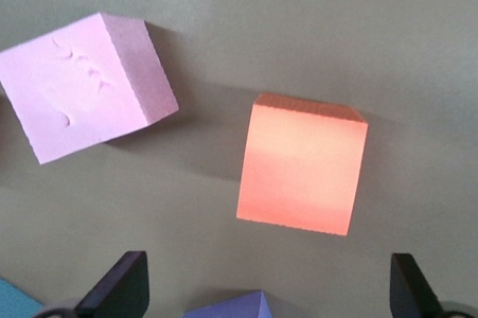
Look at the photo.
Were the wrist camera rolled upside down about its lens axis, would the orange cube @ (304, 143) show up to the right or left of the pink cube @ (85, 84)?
left

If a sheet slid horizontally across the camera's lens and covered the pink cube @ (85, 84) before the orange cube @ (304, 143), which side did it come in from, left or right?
left

